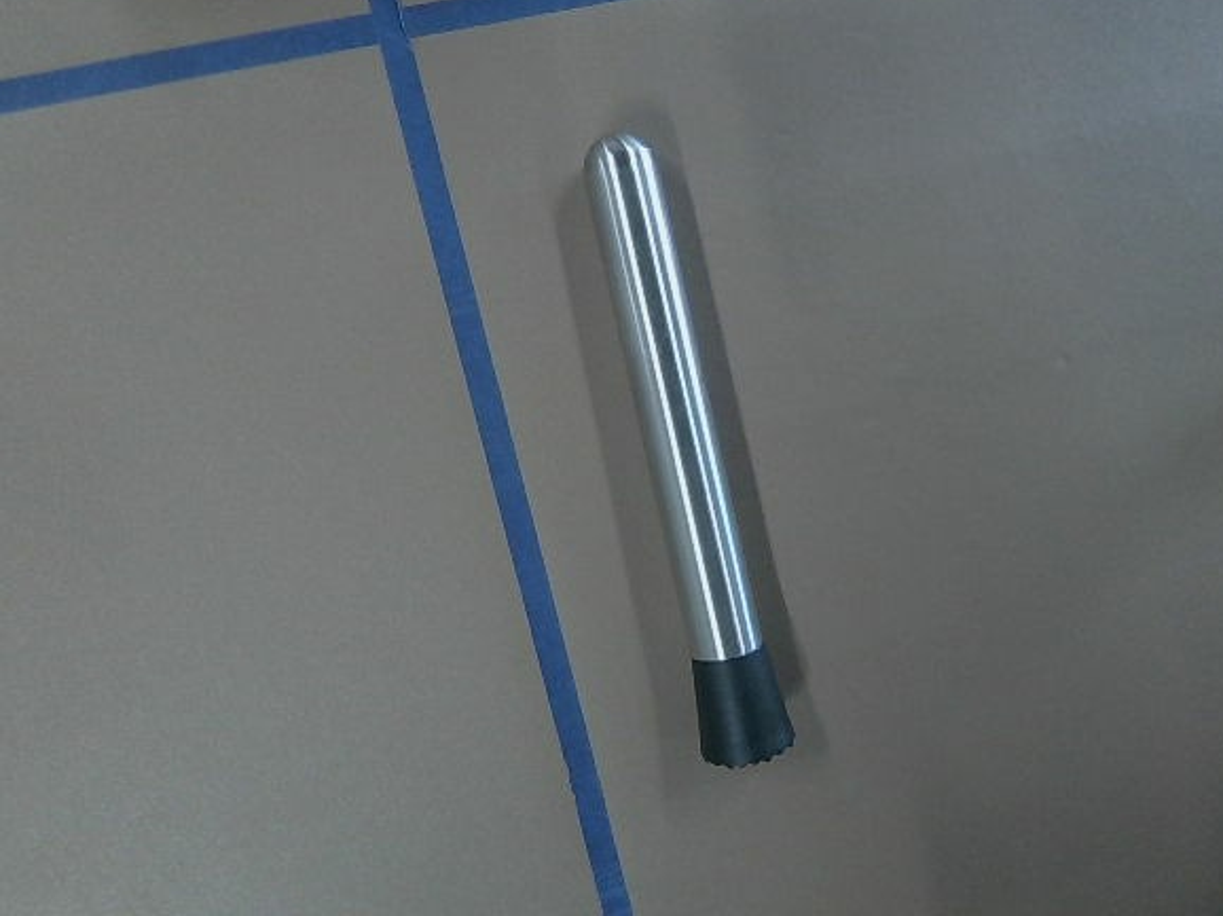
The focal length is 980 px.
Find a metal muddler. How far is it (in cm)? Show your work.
Position in the image: (741, 709)
Opposite edges: (626, 135), (751, 762)
Size in the image = sqrt((751 - 626)**2 + (762 - 135)**2) = 639 px
Real size ~ 20.6 cm
Distance from the camera = focal length * real size / size in the image = 980 * 20.6 / 639 = 31.6 cm
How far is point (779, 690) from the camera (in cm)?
33.1
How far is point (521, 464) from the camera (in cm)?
32.8
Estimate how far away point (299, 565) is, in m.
0.32
